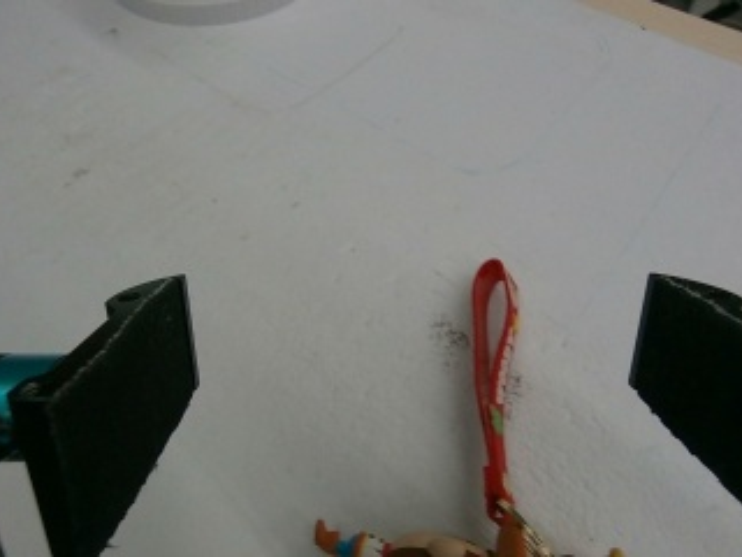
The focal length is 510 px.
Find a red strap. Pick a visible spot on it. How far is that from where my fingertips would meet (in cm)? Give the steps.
Where the fingertips would meet: at (398, 307), depth ≈ 11.2 cm
Red strap: at (490, 277), depth ≈ 22.8 cm
Ahead = object depth − fingertip depth = 22.8 − 11.2 = 11.6 cm
Right of the fingertips ≈ 5.1 cm
Down from the fingertips ≈ -0.7 cm
Straight-line distance = √(ahead² + right² + down²) = √(11.6² + 5.1² + (-0.7)²) = 12.7 cm
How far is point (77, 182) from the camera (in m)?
0.278
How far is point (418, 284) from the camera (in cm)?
23.8
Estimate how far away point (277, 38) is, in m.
0.354
